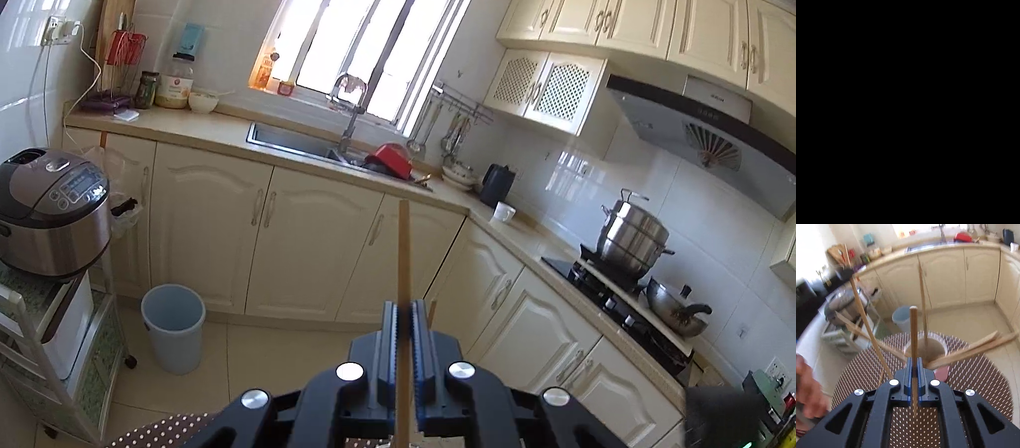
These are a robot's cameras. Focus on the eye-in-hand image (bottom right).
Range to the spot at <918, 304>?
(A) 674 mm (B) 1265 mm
B
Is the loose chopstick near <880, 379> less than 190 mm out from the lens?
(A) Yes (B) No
B
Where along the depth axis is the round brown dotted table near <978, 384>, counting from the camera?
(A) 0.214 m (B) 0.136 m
A
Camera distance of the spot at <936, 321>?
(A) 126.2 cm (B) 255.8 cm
A
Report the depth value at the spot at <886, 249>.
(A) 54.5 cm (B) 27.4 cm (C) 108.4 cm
C
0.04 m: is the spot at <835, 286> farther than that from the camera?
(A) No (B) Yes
B
